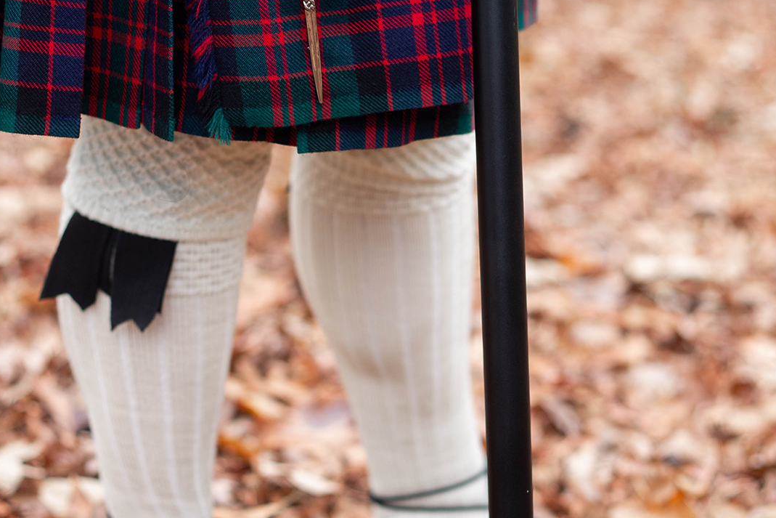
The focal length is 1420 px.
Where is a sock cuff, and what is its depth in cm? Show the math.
Position in the image: (165, 183)
Edge pixels: (68, 170), (256, 194)
Apparent size = sqrt((256 - 68)^2 + (194 - 170)^2) = 190 px
Actual size ≈ 12.1 cm
Distance from the camera = focal length * actual size / apparent size = 1420 * 12.1 / 190 = 90.4 cm
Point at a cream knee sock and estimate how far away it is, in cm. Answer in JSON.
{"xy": [163, 361], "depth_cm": 94.2}
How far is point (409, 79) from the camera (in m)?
0.824
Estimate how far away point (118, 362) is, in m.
0.941
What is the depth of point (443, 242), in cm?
104.3
